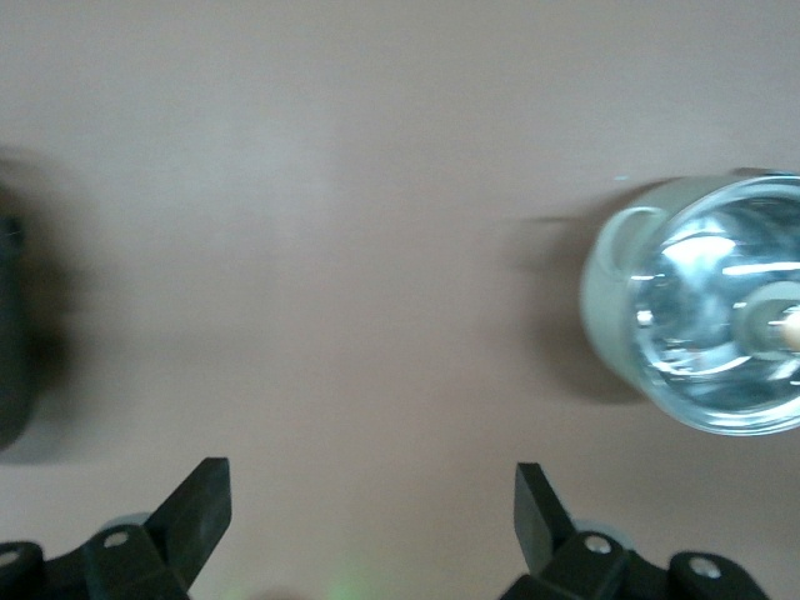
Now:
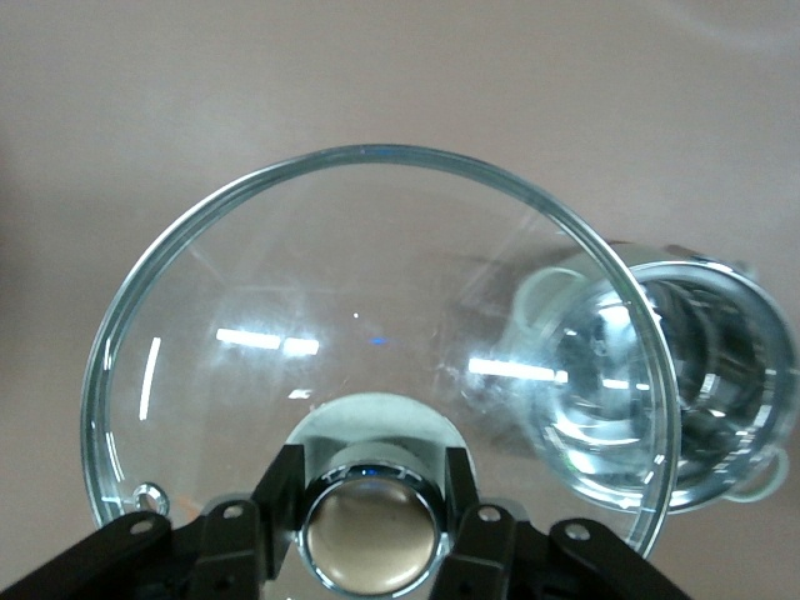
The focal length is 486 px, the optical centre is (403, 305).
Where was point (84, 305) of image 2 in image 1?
[184, 332]
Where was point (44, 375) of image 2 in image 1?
[158, 403]
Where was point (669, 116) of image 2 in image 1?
[710, 46]
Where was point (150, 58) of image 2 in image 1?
[208, 91]
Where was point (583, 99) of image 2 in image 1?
[621, 47]
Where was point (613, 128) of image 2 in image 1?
[655, 68]
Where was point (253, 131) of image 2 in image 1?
[313, 140]
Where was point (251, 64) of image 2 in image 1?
[302, 77]
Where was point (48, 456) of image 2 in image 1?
[174, 478]
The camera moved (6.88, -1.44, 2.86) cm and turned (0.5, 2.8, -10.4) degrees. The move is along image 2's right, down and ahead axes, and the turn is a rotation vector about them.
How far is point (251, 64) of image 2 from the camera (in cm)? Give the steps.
Match in image 1: (302, 77)
Lens distortion: small
With the camera's turn undone = (302, 77) rotated by (-0.5, -2.8, 10.4) degrees = (320, 63)
Disparity in x = 320 - 251 = 69 px
Pixels from centre = 320 - 403 = -83 px
Depth = (focal length * move right - pixels from centre * move ahead) / disparity = (486 * 6.88 - (-83) * 2.86) / 69 = (3343.68 - (-237.38)) / 69 = 3581.06 / 69 = 51.9 cm
